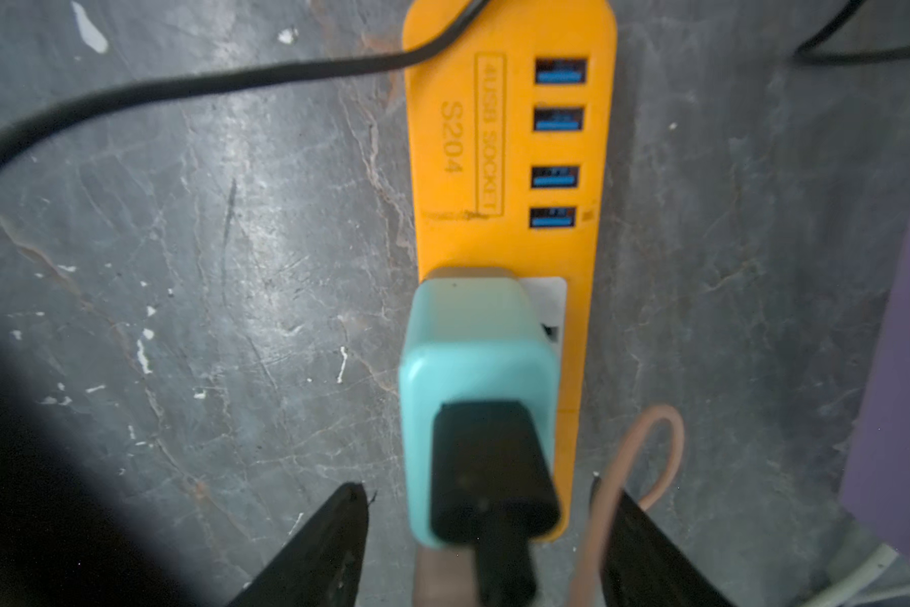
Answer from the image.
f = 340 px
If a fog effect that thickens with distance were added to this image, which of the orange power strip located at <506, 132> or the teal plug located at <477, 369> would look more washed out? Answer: The orange power strip.
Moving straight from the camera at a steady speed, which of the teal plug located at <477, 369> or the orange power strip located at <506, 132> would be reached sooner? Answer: The teal plug.
